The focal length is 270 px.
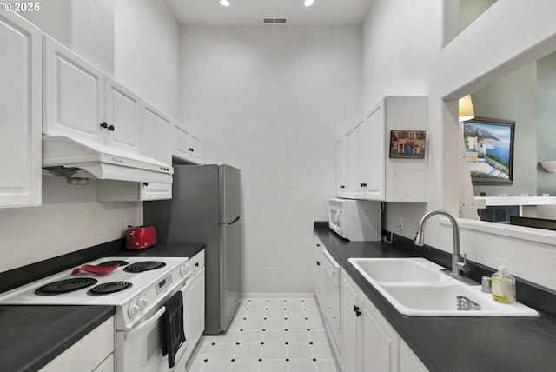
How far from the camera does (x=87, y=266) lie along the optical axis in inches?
67.8

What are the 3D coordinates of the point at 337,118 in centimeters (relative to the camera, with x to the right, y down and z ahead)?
(82, -93, 367)

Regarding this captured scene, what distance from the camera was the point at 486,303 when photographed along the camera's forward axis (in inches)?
48.8

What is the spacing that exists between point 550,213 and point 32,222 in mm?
4618

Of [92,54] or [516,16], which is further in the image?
[92,54]

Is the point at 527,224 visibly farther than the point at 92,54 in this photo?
No

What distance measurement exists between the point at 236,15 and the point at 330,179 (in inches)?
96.5

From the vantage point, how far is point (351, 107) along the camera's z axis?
3660 millimetres

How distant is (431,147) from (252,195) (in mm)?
2250

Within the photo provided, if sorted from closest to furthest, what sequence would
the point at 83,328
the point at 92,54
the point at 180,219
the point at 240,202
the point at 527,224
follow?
the point at 83,328 < the point at 527,224 < the point at 92,54 < the point at 180,219 < the point at 240,202

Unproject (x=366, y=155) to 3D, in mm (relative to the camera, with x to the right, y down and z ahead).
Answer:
(812, -284, 2443)

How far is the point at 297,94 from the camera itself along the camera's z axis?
3664mm

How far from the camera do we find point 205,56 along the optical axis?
12.0 feet

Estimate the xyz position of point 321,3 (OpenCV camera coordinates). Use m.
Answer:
(0.53, -2.20, 3.21)

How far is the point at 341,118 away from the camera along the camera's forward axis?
3666 millimetres

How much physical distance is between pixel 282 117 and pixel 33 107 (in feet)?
9.20

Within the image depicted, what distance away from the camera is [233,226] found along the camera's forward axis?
300cm

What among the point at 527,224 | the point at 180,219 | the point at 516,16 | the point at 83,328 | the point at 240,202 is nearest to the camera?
the point at 83,328

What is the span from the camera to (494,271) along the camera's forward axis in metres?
1.40

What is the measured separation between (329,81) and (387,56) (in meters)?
0.97

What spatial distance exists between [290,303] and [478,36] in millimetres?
3196

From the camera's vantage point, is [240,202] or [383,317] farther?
[240,202]

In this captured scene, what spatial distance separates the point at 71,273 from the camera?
5.57 feet
